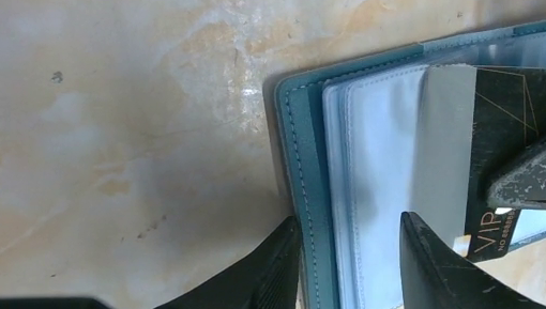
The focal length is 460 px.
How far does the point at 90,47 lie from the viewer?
114mm

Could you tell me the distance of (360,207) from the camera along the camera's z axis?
154mm

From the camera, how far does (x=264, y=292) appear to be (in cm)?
8.8

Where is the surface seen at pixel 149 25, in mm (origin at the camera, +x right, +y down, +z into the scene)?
(-29, -31, 118)

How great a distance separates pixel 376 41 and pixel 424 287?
0.087m

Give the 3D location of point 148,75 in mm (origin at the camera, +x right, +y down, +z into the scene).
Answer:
(-30, -20, 121)

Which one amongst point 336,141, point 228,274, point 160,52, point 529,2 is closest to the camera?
point 228,274

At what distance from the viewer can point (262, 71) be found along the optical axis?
13.4 centimetres

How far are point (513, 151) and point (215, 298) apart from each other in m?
0.132

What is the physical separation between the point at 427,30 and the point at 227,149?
8.1 cm

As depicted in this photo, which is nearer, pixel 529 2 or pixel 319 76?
pixel 319 76

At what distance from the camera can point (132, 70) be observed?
12.0cm

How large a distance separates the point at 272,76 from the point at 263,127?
15mm

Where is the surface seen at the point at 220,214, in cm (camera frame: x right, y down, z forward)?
(-1.5, 1.8, 14.1)

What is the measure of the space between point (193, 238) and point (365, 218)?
0.186 feet

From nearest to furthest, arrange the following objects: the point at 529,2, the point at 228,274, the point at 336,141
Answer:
the point at 228,274, the point at 336,141, the point at 529,2

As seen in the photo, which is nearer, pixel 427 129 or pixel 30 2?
pixel 30 2

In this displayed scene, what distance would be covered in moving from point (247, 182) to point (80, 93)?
0.050m

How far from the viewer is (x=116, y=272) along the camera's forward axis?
5.20 inches

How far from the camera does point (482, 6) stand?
0.541 ft

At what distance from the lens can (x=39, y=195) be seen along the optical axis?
0.119 m

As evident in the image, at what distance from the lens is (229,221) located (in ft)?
0.470

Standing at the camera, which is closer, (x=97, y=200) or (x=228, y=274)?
(x=228, y=274)
